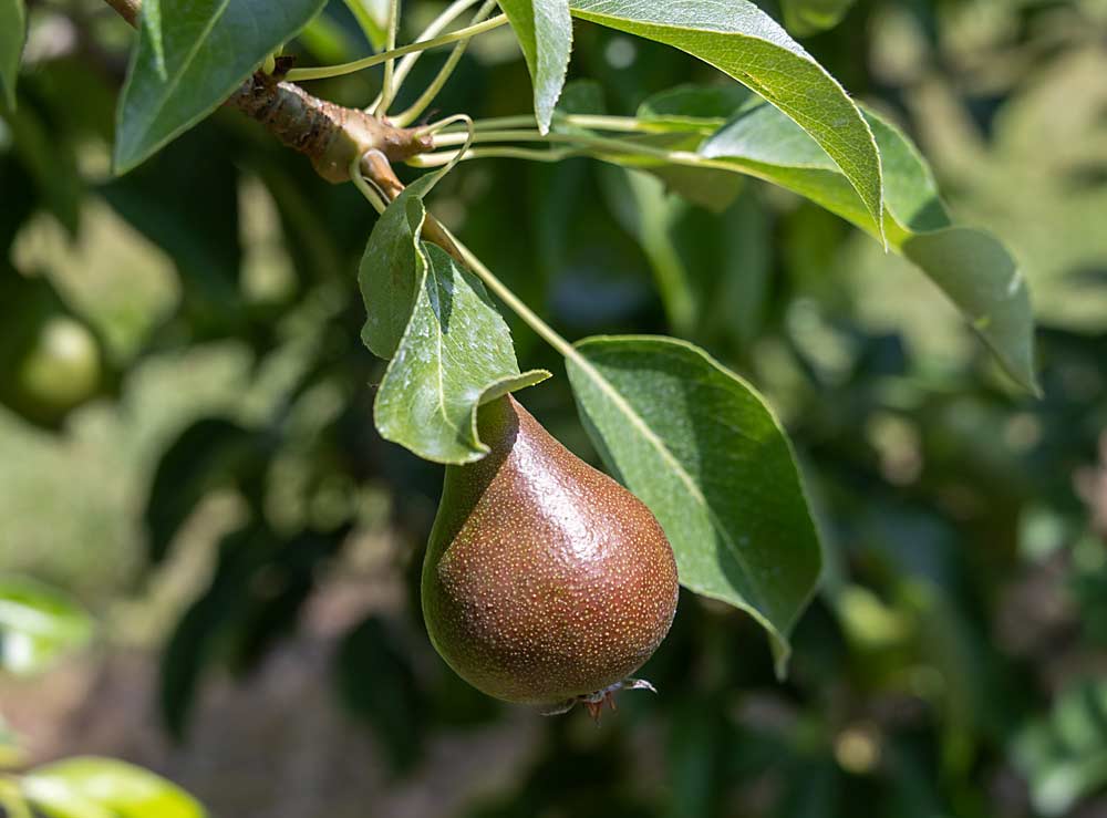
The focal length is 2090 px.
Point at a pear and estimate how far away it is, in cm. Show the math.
Location: (544, 570)
Opposite edges: (484, 406), (595, 714)
Size in pixels = sqrt((595 - 484)^2 + (714 - 406)^2) = 327 px
Physical size: about 6.5 cm
Depth = focal length * physical size / size in pixels = 2090 * 6.5 / 327 = 41.5 cm
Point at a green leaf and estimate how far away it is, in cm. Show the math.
Location: (703, 472)
Opposite edges: (610, 339), (799, 611)
Size in pixels = sqrt((799 - 610)^2 + (611 - 339)^2) = 331 px
Physical size: about 7.7 cm
Depth = focal length * physical size / size in pixels = 2090 * 7.7 / 331 = 48.6 cm
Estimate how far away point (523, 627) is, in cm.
40.9
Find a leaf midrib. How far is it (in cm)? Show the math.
Location: (678, 469)
Opposite edges: (573, 348), (775, 631)
Size in pixels = sqrt((775 - 573)^2 + (631 - 348)^2) = 348 px
Physical size: about 8.1 cm
Depth = focal length * physical size / size in pixels = 2090 * 8.1 / 348 = 48.6 cm
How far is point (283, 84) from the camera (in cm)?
42.5
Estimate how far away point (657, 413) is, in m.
0.49
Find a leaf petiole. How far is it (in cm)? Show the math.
Location: (394, 52)
Opposite edges: (290, 81), (505, 21)
Size in pixels = sqrt((505 - 290)^2 + (81 - 21)^2) = 223 px
Physical size: about 4.5 cm
Depth = focal length * physical size / size in pixels = 2090 * 4.5 / 223 = 42.2 cm
